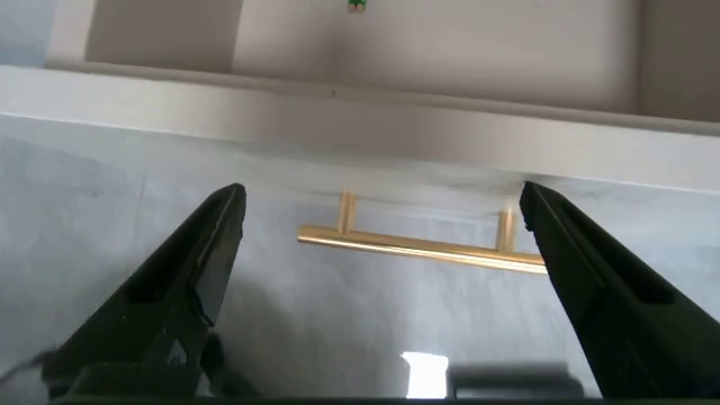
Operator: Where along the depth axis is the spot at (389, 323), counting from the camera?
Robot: 64.8 centimeters, roughly.
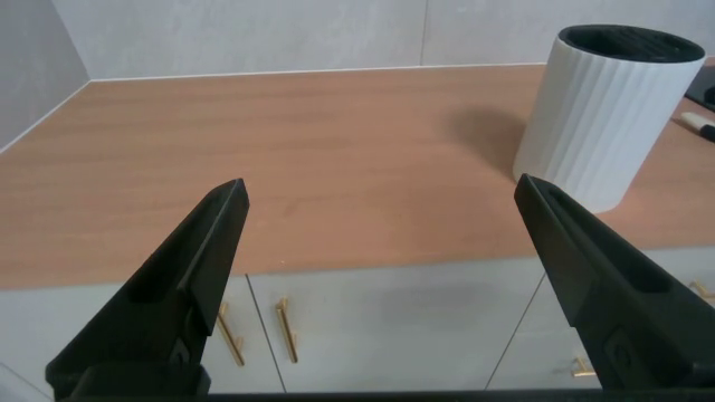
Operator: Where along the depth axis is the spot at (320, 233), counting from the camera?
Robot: 45.2 centimeters, roughly.
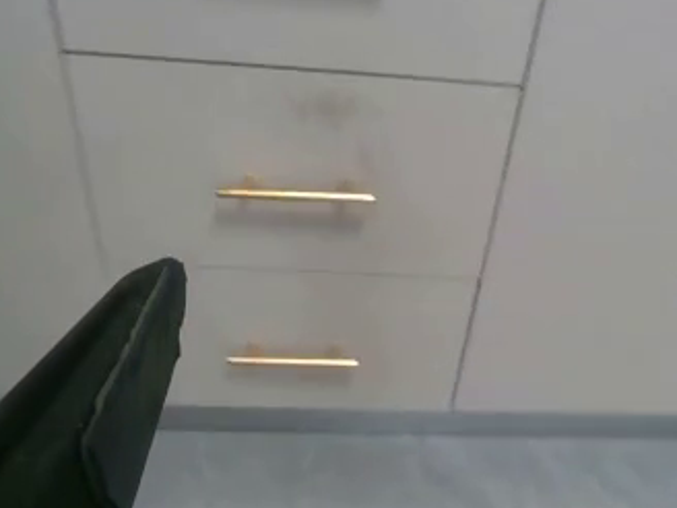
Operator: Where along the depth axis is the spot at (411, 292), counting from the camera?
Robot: 78.3 centimeters, roughly.
